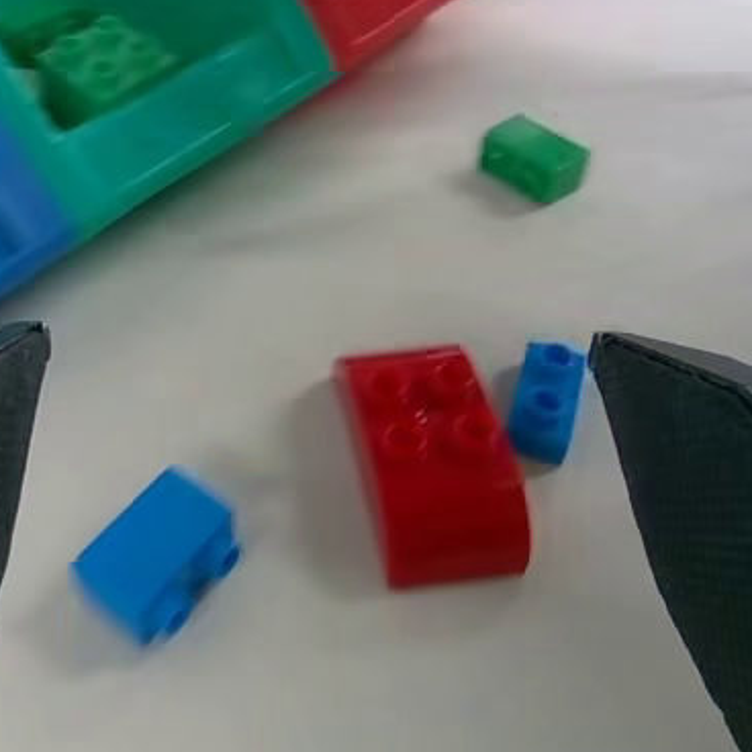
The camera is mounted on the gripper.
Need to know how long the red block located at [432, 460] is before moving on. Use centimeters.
5.6 centimeters.
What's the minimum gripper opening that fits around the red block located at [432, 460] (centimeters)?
3.3 centimeters.
